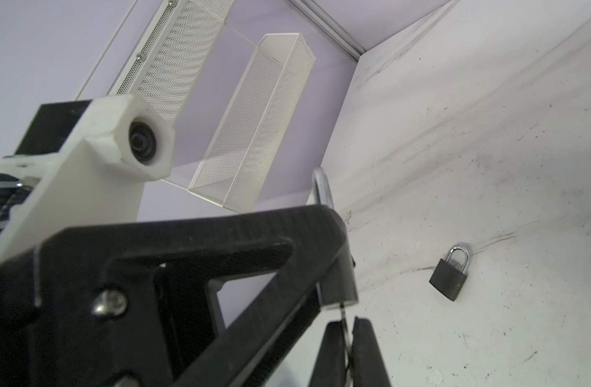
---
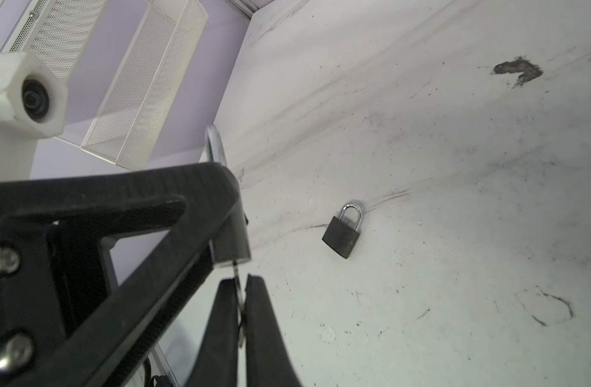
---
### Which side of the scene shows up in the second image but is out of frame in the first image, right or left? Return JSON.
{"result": "right"}

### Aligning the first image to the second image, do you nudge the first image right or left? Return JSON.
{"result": "left"}

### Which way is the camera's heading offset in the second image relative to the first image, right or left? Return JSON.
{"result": "right"}

